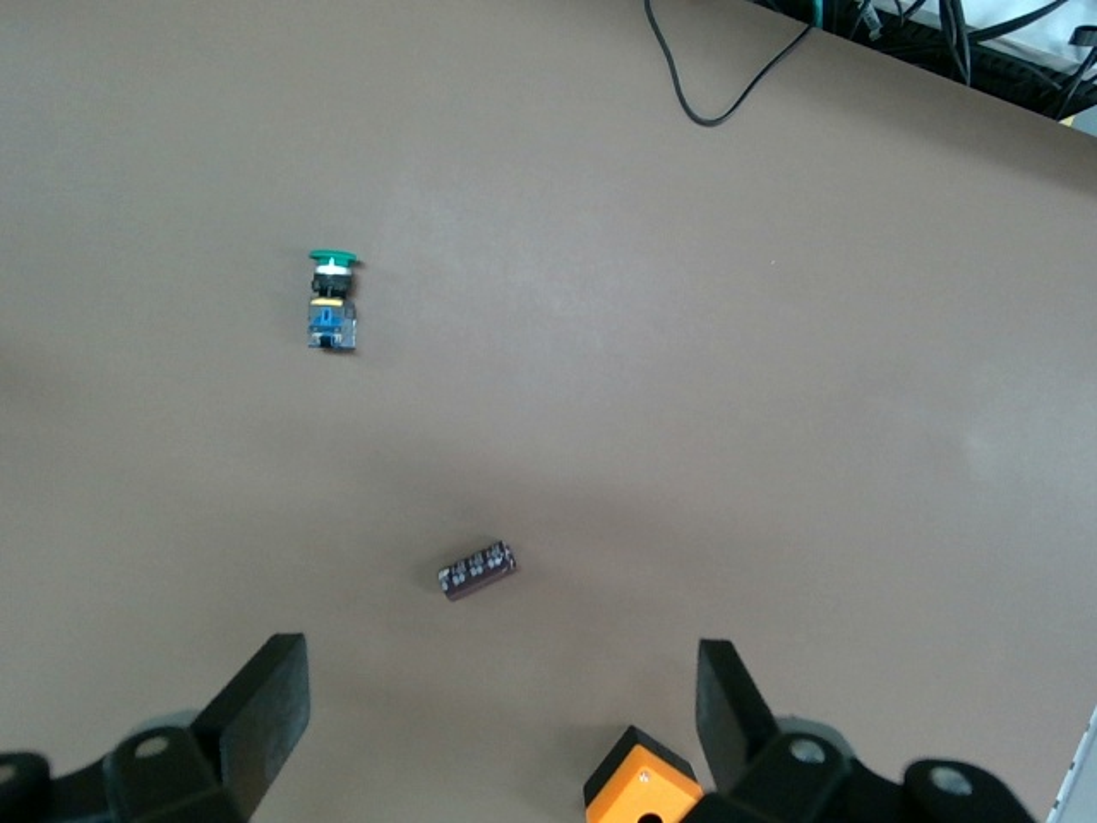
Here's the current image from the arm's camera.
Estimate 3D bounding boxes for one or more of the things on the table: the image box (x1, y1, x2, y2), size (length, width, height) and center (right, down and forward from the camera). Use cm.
1. blue potentiometer: [309, 249, 357, 350]; [7.8, 3.3, 3.6]; [-17.4, -9.0, 54.3] cm

